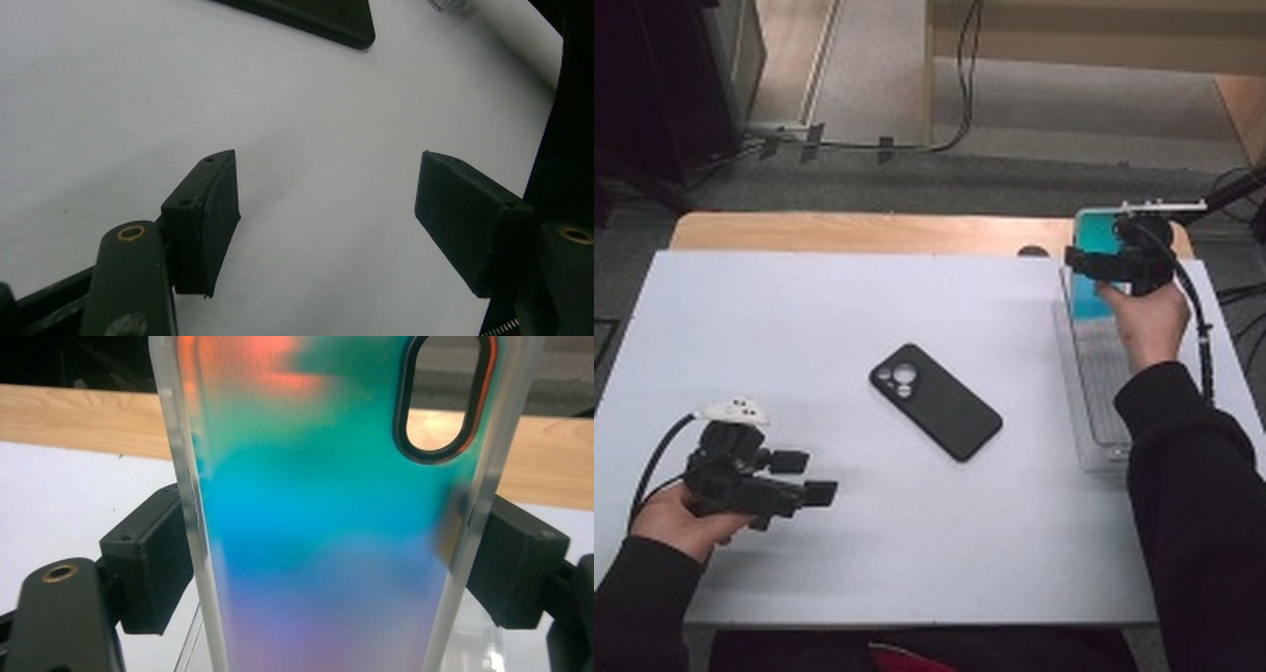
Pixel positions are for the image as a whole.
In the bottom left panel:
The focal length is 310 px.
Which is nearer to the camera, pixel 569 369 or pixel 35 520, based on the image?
pixel 35 520

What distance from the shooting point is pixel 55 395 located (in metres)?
0.369

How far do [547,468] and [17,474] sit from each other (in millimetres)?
444

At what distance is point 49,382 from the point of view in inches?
46.41

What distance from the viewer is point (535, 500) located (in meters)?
0.217

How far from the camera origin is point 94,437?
31.7 centimetres

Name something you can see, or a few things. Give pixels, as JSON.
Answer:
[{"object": "iridescent phone case", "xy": [330, 510]}]

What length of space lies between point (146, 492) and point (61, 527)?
0.070m

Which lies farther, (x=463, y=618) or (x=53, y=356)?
(x=53, y=356)

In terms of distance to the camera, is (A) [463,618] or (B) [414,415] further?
(B) [414,415]

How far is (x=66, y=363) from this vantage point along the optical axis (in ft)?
3.836

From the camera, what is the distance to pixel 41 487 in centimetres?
26.0

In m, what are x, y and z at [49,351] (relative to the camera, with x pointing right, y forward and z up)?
(-0.918, 1.126, 0.565)

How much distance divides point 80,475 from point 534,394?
142.0 centimetres

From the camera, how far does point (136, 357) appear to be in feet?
4.194

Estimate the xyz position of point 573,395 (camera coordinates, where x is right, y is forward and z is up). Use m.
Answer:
(1.000, 1.093, 0.391)

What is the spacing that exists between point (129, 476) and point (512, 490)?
0.983ft

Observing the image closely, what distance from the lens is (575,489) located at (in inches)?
8.55
